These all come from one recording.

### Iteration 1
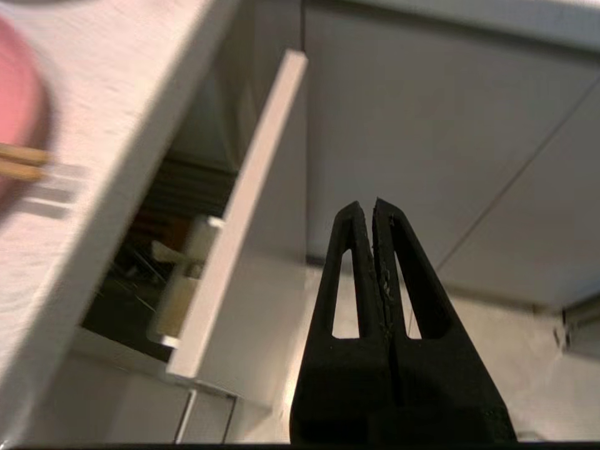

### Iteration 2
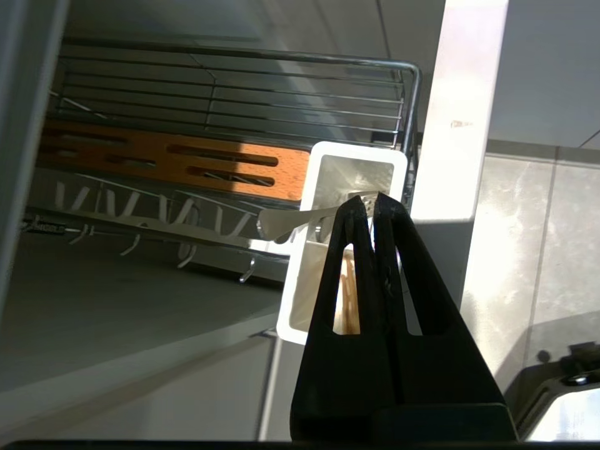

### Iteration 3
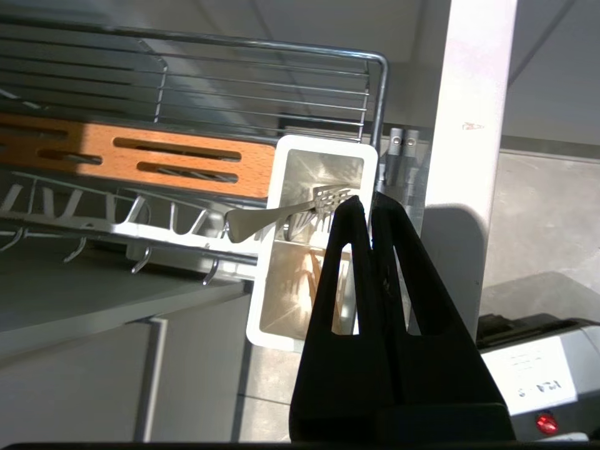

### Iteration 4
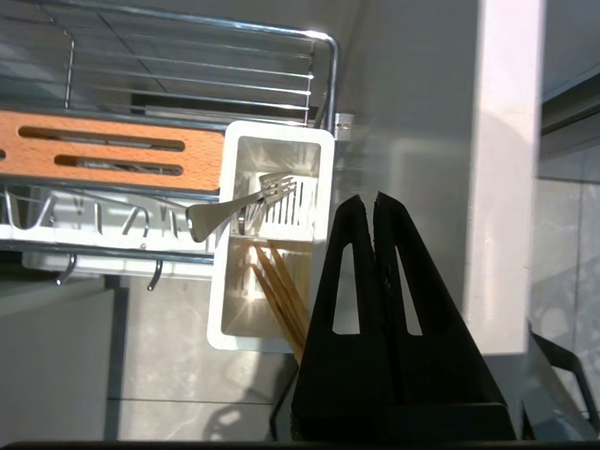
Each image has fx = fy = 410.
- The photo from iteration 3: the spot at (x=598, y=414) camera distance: 22in
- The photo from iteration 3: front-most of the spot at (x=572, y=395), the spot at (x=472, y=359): the spot at (x=472, y=359)
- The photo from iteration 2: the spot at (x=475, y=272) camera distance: 33in
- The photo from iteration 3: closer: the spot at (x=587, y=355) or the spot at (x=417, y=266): the spot at (x=417, y=266)
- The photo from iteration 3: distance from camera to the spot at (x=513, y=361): 23in
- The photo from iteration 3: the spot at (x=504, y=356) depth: 23in
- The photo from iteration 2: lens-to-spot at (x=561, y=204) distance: 31in
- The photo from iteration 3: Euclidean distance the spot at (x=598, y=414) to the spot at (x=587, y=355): 3in
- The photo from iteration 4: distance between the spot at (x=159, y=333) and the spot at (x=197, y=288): 5in
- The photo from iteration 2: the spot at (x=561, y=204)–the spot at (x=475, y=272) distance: 9in
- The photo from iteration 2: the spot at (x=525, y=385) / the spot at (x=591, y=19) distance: 27in
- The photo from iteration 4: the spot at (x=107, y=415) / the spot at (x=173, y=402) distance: 5in
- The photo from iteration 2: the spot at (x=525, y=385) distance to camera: 31in
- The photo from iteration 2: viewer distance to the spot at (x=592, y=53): 17in
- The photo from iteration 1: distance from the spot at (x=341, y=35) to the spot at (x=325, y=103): 4in
